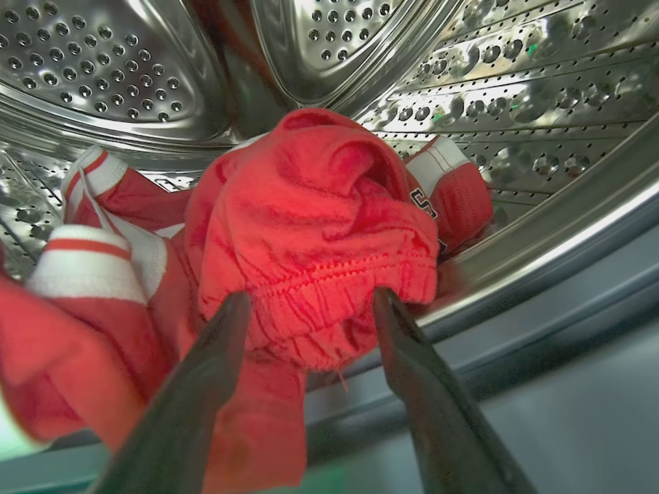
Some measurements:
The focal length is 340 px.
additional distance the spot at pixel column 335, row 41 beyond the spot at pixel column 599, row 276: 16.7 centimetres
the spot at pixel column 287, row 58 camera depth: 26.9 centimetres
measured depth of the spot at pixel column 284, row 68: 27.3 centimetres
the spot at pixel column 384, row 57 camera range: 28.4 centimetres
